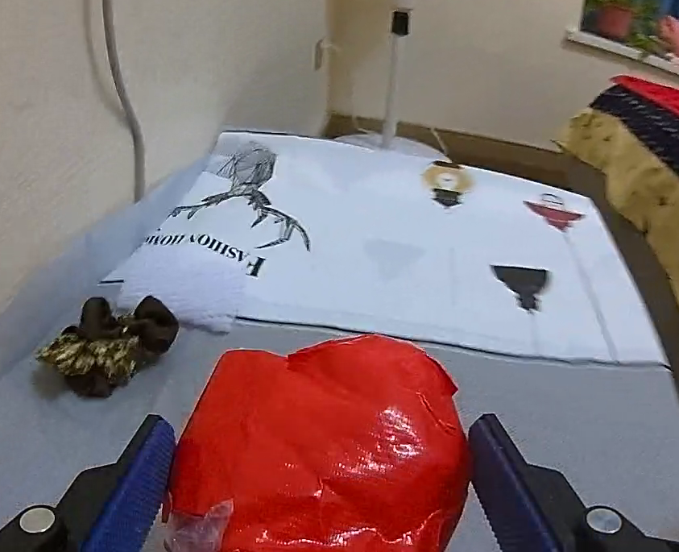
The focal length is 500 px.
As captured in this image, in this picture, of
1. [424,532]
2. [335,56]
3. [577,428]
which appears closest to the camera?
[424,532]

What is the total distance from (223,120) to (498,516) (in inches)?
24.56

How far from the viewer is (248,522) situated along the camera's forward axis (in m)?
0.088

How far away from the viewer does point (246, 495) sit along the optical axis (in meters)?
0.092

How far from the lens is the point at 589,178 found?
40.92 inches

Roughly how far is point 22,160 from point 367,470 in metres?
0.282

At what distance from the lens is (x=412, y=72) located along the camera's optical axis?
1.486m

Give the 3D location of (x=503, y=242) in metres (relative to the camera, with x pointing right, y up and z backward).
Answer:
(0.165, 0.035, -0.483)

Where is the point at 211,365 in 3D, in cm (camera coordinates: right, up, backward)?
(-8.6, -6.0, -32.0)

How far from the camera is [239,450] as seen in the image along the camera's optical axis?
101 millimetres

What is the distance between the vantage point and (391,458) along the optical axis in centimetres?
9.9

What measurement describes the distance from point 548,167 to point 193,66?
1422mm

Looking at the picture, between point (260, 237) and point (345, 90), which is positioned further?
point (345, 90)

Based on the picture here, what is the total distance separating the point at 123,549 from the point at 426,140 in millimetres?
1631

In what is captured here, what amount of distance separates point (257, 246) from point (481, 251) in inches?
8.36

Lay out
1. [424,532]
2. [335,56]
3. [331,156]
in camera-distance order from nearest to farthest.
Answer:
[424,532]
[331,156]
[335,56]

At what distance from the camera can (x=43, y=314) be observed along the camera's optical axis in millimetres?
298

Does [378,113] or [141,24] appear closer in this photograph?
[141,24]

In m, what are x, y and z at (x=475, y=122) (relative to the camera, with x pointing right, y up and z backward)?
(0.456, 0.513, -1.565)

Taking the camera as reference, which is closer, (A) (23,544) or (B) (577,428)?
(A) (23,544)

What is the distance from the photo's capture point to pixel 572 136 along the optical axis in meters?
1.123

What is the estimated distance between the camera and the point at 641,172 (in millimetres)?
787

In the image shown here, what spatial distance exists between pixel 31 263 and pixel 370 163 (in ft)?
1.330
